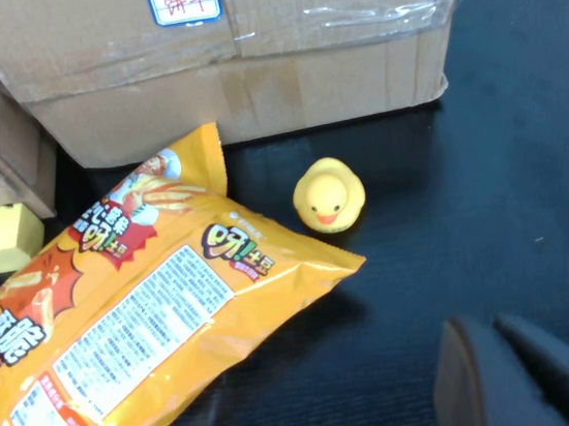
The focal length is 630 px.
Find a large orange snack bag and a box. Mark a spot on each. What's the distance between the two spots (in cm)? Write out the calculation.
Large orange snack bag: pixel (170, 280), depth ≈ 35.8 cm
Box: pixel (59, 9), depth ≈ 34.1 cm
Difference in the image plane ≈ 16.0 cm
Depth difference = 35.8 - 34.1 = 1.7 cm
Distance = √(difference in the image plane² + depth difference²) = √(16.0² + 1.7²) = 16.1 cm
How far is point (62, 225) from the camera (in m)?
0.476
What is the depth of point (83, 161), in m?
0.484
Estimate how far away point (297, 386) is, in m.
0.381
